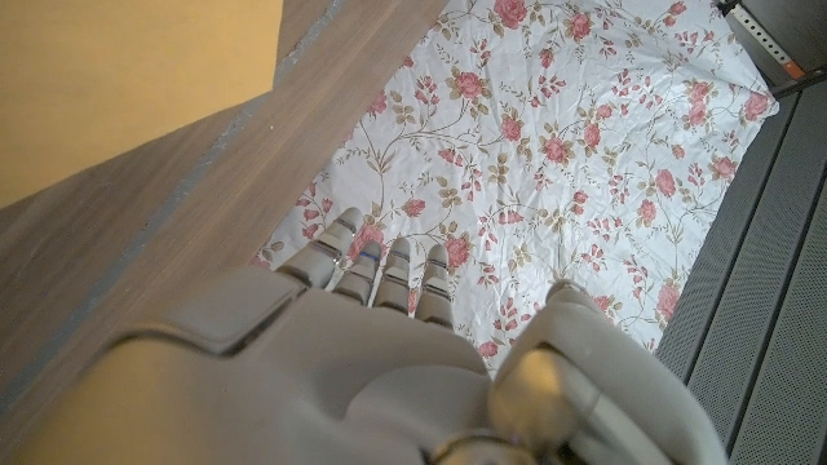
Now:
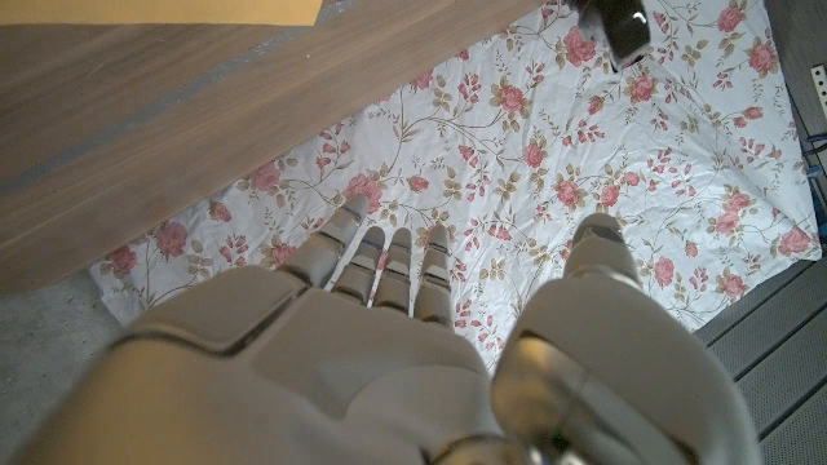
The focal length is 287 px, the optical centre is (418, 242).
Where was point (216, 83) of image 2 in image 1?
[181, 203]
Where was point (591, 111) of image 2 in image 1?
[545, 65]
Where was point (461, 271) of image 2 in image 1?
[492, 273]
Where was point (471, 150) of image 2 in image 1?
[451, 151]
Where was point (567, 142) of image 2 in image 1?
[536, 103]
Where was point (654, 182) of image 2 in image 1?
[624, 106]
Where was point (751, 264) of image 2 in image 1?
[730, 141]
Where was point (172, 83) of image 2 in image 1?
[131, 228]
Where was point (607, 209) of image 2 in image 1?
[595, 149]
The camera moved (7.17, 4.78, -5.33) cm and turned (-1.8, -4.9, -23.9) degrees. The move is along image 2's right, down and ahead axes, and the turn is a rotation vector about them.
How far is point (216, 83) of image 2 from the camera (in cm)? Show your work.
In image 1: (181, 203)
Lens distortion: small, but non-square pixels can throw off triangulation
Depth ~ 32.7 cm
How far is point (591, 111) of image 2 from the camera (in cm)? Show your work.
In image 1: (545, 65)
Lens distortion: small, but non-square pixels can throw off triangulation
Depth ~ 66.3 cm
